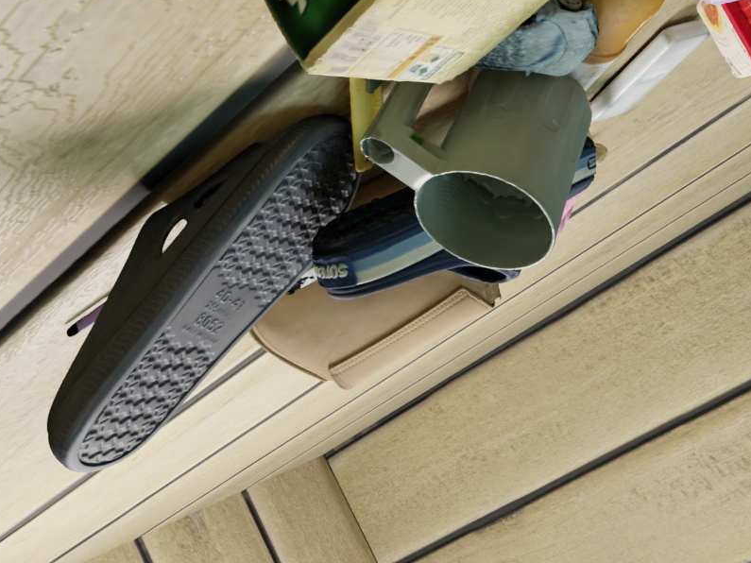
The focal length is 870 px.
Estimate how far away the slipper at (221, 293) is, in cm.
54.1
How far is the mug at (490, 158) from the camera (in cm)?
51.0
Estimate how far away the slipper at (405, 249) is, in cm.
61.0
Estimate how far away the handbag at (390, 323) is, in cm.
72.9
